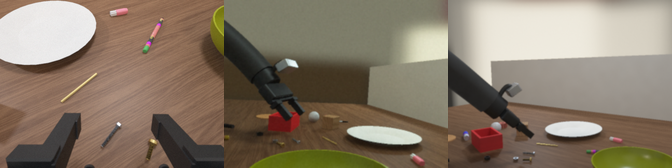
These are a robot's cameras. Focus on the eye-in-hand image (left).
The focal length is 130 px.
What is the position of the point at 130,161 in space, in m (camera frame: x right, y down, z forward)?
(0.024, 0.099, 0.161)

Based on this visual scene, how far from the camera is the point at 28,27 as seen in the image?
11.64 inches

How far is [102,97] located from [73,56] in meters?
0.11

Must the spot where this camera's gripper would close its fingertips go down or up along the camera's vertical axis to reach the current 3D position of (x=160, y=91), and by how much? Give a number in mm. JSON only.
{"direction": "up", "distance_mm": 21}

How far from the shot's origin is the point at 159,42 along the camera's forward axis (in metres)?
0.28

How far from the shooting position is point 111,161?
16.0cm

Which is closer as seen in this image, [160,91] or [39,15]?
[160,91]

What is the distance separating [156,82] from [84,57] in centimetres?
14.7

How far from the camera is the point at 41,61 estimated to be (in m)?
0.22

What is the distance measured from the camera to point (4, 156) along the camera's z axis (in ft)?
0.53

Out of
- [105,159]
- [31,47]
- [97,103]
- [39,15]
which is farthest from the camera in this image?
[39,15]

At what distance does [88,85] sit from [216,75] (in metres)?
0.24

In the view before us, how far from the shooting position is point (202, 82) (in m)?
0.23

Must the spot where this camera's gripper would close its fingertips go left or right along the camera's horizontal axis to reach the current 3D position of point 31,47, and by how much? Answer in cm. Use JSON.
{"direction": "left", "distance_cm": 17.3}

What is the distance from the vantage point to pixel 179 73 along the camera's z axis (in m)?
0.24

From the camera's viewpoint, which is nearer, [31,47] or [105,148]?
[105,148]

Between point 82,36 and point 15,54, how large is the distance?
0.13m

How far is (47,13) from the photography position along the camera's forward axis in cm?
32.3

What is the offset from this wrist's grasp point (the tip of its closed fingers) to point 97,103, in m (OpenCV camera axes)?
(-0.028, -0.004, 0.085)

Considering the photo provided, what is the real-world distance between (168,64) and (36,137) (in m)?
0.25

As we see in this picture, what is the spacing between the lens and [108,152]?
0.17 meters

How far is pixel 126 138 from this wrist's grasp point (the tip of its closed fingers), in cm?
7.3

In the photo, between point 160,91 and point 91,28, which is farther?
point 91,28

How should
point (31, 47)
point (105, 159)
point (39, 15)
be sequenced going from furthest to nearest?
1. point (39, 15)
2. point (31, 47)
3. point (105, 159)

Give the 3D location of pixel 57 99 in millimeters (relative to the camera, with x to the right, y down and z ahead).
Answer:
(-89, 25, 205)

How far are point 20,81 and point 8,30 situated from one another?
0.15 meters

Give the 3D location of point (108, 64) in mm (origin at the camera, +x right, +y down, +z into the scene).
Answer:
(-8, -39, 246)
